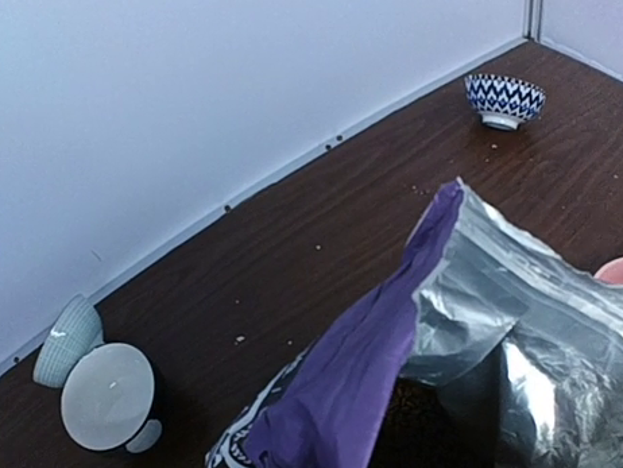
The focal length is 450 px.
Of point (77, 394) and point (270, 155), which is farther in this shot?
point (270, 155)

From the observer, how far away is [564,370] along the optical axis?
0.145 m

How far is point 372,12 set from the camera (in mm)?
586

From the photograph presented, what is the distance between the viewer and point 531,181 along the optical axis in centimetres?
52.3

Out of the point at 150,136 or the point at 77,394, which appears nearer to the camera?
the point at 77,394

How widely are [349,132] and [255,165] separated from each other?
0.156m

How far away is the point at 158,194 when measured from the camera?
55.9 cm

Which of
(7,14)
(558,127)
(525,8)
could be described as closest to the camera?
(7,14)

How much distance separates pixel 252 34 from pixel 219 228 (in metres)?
0.248

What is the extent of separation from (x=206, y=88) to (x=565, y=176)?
46.2 centimetres

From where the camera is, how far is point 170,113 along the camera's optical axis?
51.0 centimetres

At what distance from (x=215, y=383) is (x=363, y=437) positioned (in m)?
0.385

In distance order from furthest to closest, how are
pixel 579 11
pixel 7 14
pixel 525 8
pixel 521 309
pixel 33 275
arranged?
pixel 525 8, pixel 579 11, pixel 33 275, pixel 7 14, pixel 521 309

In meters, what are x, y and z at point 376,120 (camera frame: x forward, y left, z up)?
(0.674, -0.098, 0.173)

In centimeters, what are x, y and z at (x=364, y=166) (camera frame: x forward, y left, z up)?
(60.1, -7.1, 9.1)

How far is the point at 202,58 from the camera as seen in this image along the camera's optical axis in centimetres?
49.4

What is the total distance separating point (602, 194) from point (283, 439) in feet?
1.769

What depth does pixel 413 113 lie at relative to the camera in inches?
26.00

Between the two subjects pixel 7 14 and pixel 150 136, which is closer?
pixel 7 14

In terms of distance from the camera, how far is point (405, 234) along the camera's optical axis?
50.9 cm

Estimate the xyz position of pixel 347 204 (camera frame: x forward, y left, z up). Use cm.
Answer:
(56.1, -4.4, 3.7)

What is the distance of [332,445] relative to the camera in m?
0.085

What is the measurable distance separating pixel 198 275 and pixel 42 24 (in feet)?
1.103
